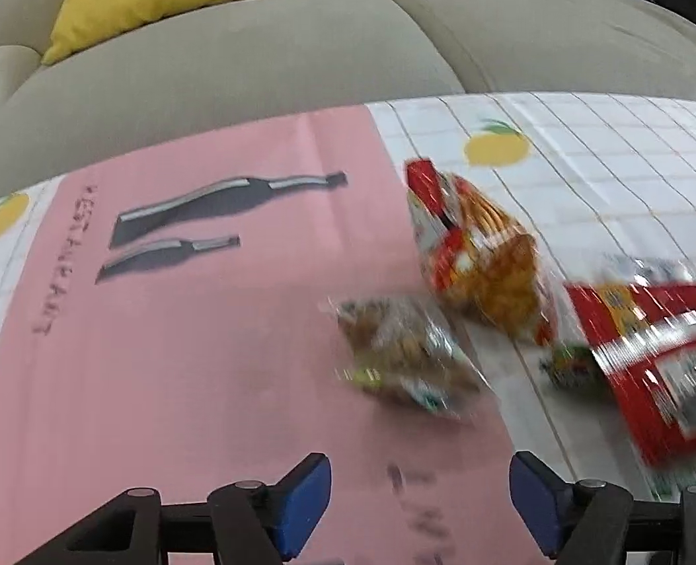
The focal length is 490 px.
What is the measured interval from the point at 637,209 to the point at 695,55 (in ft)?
1.725

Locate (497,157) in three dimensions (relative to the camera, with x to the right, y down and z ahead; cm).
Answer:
(11.3, -10.0, 36.4)

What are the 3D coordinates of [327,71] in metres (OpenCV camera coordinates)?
(-0.028, -0.232, 0.507)

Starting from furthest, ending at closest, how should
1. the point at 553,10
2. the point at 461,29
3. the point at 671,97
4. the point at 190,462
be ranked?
the point at 553,10 > the point at 461,29 > the point at 671,97 > the point at 190,462

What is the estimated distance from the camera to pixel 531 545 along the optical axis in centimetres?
16.8

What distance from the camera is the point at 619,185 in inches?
13.13

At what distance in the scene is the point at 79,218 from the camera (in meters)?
0.358

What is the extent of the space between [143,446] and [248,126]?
307 millimetres

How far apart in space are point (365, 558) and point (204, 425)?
0.098 meters

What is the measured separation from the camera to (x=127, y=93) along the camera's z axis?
20.65 inches

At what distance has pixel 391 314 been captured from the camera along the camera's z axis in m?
0.210

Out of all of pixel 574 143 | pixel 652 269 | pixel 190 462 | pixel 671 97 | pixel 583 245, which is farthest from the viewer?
pixel 671 97

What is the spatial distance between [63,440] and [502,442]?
223mm

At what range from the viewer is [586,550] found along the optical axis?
6.4cm

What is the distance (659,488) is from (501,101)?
379mm

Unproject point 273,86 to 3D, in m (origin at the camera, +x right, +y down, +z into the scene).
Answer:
(-0.083, -0.207, 0.490)

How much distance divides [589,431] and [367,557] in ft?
0.383

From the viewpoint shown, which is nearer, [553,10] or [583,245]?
[583,245]

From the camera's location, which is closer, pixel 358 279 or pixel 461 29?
pixel 358 279

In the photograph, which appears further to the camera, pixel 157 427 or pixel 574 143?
pixel 574 143

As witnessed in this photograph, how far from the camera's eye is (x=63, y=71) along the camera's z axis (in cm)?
65.1

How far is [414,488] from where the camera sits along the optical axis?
0.629 feet

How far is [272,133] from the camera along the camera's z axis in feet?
1.358
